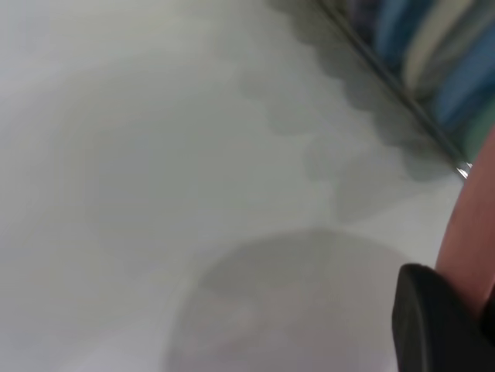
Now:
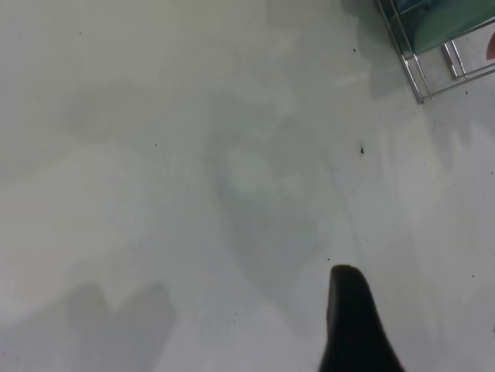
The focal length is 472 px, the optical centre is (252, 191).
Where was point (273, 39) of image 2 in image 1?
[314, 186]
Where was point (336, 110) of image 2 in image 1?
[396, 237]
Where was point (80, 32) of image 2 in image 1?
[131, 234]
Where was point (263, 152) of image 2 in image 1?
[325, 301]
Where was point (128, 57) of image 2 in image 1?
[177, 243]
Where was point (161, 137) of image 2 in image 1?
[216, 312]
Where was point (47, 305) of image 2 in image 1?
out of view
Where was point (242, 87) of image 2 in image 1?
[291, 241]
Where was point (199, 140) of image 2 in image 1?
[255, 305]
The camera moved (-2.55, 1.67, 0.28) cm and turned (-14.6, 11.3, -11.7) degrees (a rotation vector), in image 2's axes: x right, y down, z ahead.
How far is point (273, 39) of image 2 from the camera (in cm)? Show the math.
Match in image 1: (314, 186)
Lens distortion: small
Without the rotation = (314, 186) rotated by (14.6, -11.3, 11.7) degrees = (233, 67)
Shift in x = 233 - 273 = -40 px
Pixels from centre = 233 - 252 = -19 px
Depth = (focal length · move right - pixels from centre · move ahead) / shift = (472 · (-2.55) - (-19) · 0.28) / (-40) = (-1203.6 - (-5.32)) / (-40) = -1198.28 / (-40) = 30.0 cm
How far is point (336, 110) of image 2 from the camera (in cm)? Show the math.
Match in image 1: (396, 237)
Lens distortion: small
Without the rotation = (396, 237) rotated by (14.6, -11.3, 11.7) degrees = (299, 135)
Shift in x = 299 - 336 = -37 px
Pixels from centre = 299 - 252 = 47 px
Depth = (focal length · move right - pixels from centre · move ahead) / shift = (472 · (-2.55) - 47 · 0.28) / (-37) = (-1203.6 - 13.16) / (-37) = -1216.76 / (-37) = 32.9 cm
